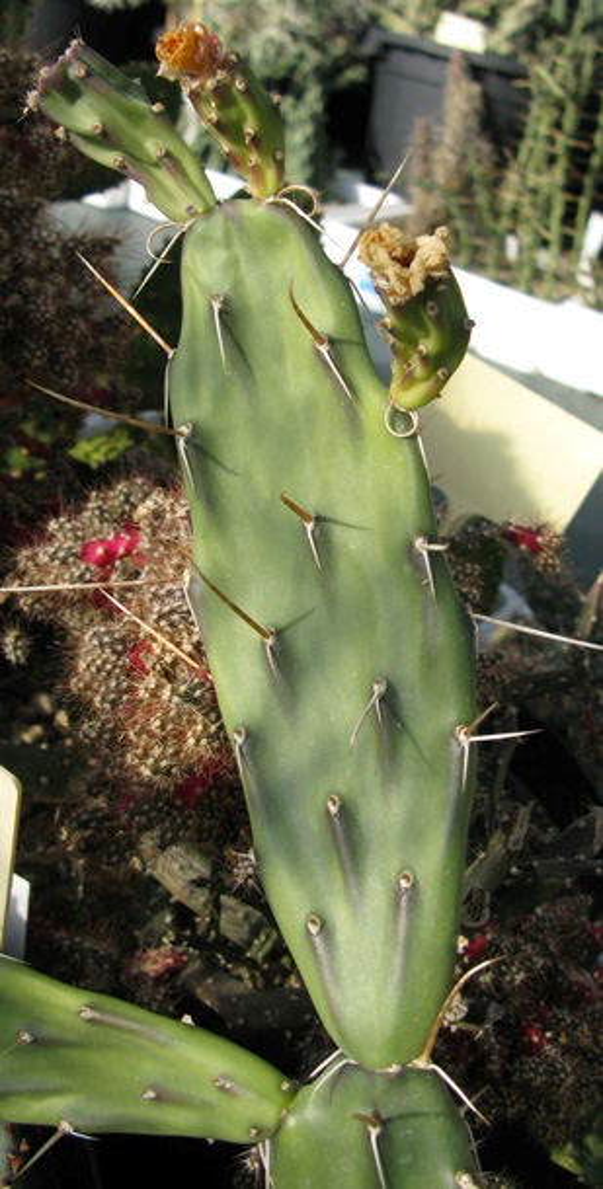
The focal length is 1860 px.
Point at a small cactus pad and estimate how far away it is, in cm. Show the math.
Position in the image: (416, 310)
Edge pixels: (399, 229), (432, 398)
Size in pixels = sqrt((432 - 399)^2 + (398 - 229)^2) = 172 px
Actual size: about 3.0 cm
Distance = focal length * actual size / size in pixels = 1860 * 3.0 / 172 = 32.4 cm
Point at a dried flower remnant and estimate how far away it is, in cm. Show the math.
Position in the image: (402, 260)
Edge pixels: (360, 254), (447, 266)
Size in pixels = sqrt((447 - 360)^2 + (266 - 254)^2) = 88 px
Actual size: about 1.5 cm
Distance = focal length * actual size / size in pixels = 1860 * 1.5 / 88 = 31.7 cm
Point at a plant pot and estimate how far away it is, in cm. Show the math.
Position in the image: (426, 94)
Edge pixels: (371, 96), (527, 92)
Size in pixels = sqrt((527 - 371)^2 + (96 - 92)^2) = 156 px
Actual size: about 11.7 cm
Distance = focal length * actual size / size in pixels = 1860 * 11.7 / 156 = 139.5 cm
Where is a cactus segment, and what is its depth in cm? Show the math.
Position in the image: (328, 628)
Edge pixels: (246, 201), (404, 1061)
Size in pixels = sqrt((404 - 246)^2 + (1061 - 201)^2) = 874 px
Actual size: about 16.4 cm
Distance = focal length * actual size / size in pixels = 1860 * 16.4 / 874 = 34.9 cm
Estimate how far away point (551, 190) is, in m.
1.137
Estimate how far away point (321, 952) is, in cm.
33.8
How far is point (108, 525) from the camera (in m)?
0.442
